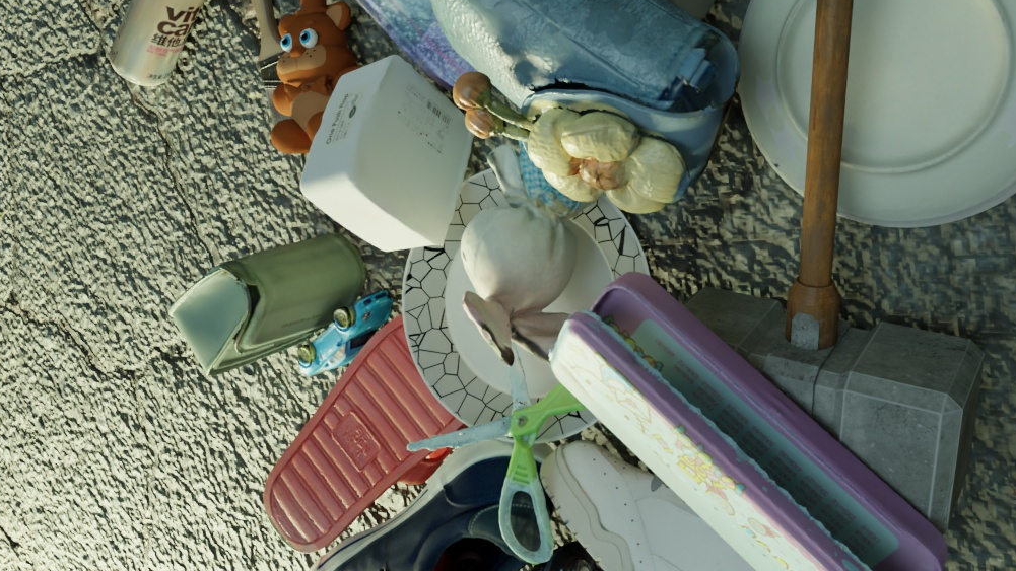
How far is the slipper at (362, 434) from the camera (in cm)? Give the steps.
Opposite edges: (421, 376), (292, 547)
Physical span across the view ≈ 16.5 cm
Span in the image = √((421 − 292)² + (547 − 376)²) = 214 px
Focal length ≈ 930 px
Depth = focal length × physical span ÷ span in the image = 930 × 16.5 ÷ 214 = 71.7 cm
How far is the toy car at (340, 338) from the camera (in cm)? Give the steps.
Opposite edges: (387, 290), (303, 375)
Physical span across the view ≈ 9.4 cm
Span in the image = √((387 − 303)² + (375 − 290)²) = 120 px
Depth = focal length × physical span ÷ span in the image = 930 × 9.4 ÷ 120 = 72.8 cm
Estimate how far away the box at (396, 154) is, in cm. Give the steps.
Opposite edges: (423, 76), (360, 239)
Physical span across the view ≈ 12.1 cm
Span in the image = √((423 − 360)² + (239 − 76)²) = 175 px
Depth = focal length × physical span ÷ span in the image = 930 × 12.1 ÷ 175 = 64.3 cm
